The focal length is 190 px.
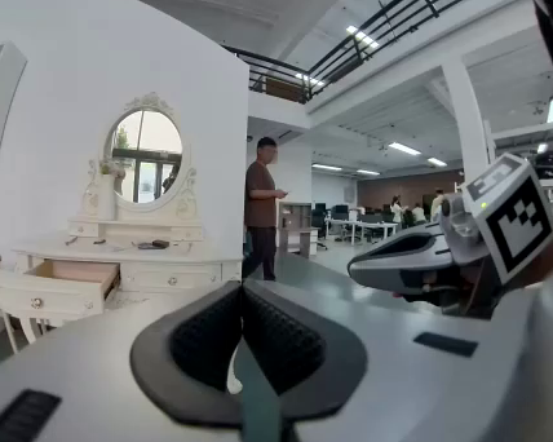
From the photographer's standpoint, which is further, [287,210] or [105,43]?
[287,210]

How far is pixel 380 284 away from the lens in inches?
6.65

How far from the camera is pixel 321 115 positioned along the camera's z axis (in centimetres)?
306.4

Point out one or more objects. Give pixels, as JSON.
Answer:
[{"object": "open drawer", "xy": [69, 279]}, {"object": "oval mirror", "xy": [144, 151]}]

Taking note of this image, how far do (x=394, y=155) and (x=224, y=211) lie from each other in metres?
5.43

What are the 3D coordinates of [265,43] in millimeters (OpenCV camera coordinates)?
(-84, -3733, 3132)

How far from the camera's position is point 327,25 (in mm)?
2389

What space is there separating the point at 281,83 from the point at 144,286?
3875 mm

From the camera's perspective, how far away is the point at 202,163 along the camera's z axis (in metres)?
1.07

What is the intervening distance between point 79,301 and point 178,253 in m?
0.40

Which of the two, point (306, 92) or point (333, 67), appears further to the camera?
point (306, 92)

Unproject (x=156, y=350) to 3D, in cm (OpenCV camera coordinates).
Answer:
(-3.6, 4.3, 5.0)

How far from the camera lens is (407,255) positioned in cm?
16.9

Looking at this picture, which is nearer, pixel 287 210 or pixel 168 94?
pixel 168 94

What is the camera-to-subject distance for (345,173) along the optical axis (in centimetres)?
565.7

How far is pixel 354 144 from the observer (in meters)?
4.13

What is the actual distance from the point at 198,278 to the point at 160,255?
174 mm

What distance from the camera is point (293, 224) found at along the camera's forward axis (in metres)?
4.66
